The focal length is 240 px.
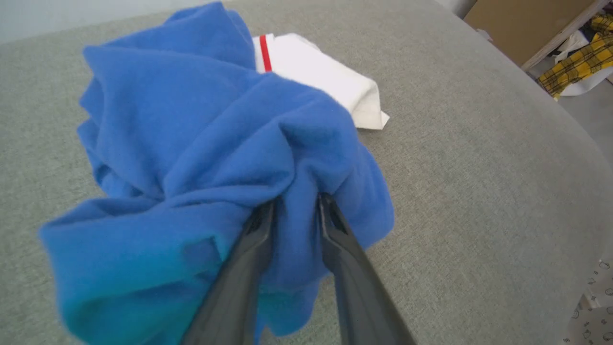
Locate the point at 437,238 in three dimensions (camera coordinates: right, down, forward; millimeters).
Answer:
(100, 54, 177)

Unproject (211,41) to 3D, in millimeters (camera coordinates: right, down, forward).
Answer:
(-52, -69, 129)

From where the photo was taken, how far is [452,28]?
377 millimetres

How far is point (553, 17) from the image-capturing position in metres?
0.610

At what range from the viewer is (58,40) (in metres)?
0.190

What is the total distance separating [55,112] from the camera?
15.3cm

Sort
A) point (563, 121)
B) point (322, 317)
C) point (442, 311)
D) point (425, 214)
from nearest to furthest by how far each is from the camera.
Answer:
1. point (322, 317)
2. point (442, 311)
3. point (425, 214)
4. point (563, 121)

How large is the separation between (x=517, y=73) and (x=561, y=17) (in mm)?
520

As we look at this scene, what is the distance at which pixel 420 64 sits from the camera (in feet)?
0.957

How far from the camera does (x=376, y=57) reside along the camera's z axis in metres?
0.274

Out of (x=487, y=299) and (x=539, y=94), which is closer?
(x=487, y=299)

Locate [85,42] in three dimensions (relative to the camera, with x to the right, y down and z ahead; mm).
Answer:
(-191, -109, 195)

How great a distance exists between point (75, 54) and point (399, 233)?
0.294 m

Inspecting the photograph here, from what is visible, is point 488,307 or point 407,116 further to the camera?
point 407,116

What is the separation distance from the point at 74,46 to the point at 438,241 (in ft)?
1.110

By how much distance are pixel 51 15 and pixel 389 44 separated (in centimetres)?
36.3

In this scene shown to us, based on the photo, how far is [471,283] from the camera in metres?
0.171

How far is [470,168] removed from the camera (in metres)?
0.220

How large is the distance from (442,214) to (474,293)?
59 millimetres

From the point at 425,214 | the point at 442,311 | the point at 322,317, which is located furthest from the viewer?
the point at 425,214

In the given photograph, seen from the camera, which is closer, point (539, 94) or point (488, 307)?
point (488, 307)

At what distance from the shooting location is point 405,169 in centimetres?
19.7

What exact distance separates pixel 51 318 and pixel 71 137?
106 millimetres
